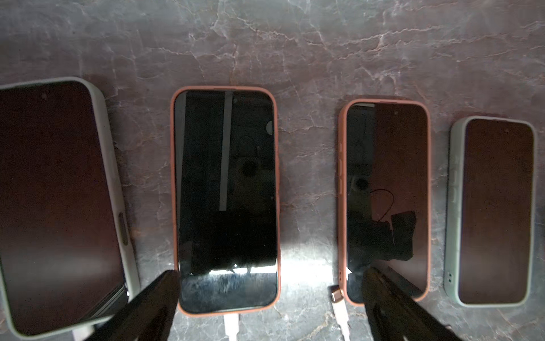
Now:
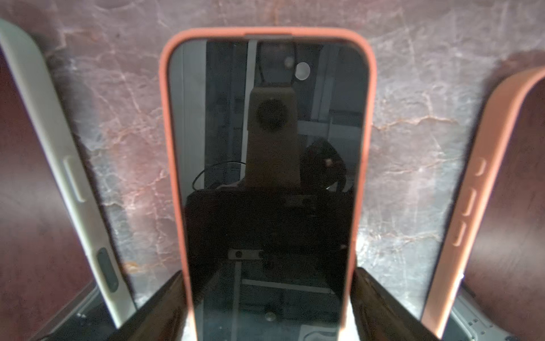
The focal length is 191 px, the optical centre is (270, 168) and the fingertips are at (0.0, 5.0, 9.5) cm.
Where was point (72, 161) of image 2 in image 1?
[112, 155]
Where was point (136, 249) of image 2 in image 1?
[142, 217]
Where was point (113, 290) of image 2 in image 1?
[125, 244]
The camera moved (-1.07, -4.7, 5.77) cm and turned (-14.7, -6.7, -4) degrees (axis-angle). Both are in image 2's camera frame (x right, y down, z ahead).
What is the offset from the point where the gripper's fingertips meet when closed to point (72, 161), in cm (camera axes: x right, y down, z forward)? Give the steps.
Match in image 1: (112, 155)
Lens distortion: small
Without the rotation = (112, 155) rotated by (14.7, 6.7, 4) degrees = (142, 97)
Shift in x = 142 − 72 = 70 px
Pixels from centre = 142 − 270 = -128 px
Depth = (focal length × move right − pixels from centre × move ahead) ÷ shift = (191 × (-1.07) − (-128) × 5.77) ÷ 70 = (-204.37 − (-738.56)) ÷ 70 = 534.19 ÷ 70 = 7.6 cm
Right of the camera = (x − centre x) × depth ÷ focal length = (72 − 270) × 7.6 ÷ 191 = -7.9 cm
Down from the camera = (y − centre y) × depth ÷ focal length = (161 − 168) × 7.6 ÷ 191 = -0.3 cm
Offset = (right, down, depth) − fingertips = (-7.9, -0.3, 7.6) − (0.0, 5.0, 9.5) = (-7.9, -5.3, -1.9) cm
Would the fingertips close on that exact spot? no
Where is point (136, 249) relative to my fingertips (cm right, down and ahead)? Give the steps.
Match in image 1: (142, 217)
Lens distortion: small
Without the rotation = (142, 217) rotated by (14.7, 6.7, 4) degrees = (174, 158)
Shift in y = 158 − 249 = -91 px
Pixels from centre = 158 − 168 = -10 px
Depth = (focal length × move down − pixels from centre × move ahead) ÷ shift = (191 × (-4.7) − (-10) × 5.77) ÷ (-91) = (-897.7 − (-57.7)) ÷ (-91) = -840 ÷ (-91) = 9.2 cm
Right of the camera ≈ -6.5 cm
Down from the camera ≈ 3.6 cm
Offset = (right, down, depth) − fingertips = (-6.5, 3.6, 9.2) − (0.0, 5.0, 9.5) = (-6.5, -1.4, -0.3) cm
Would the fingertips close on that exact spot? no
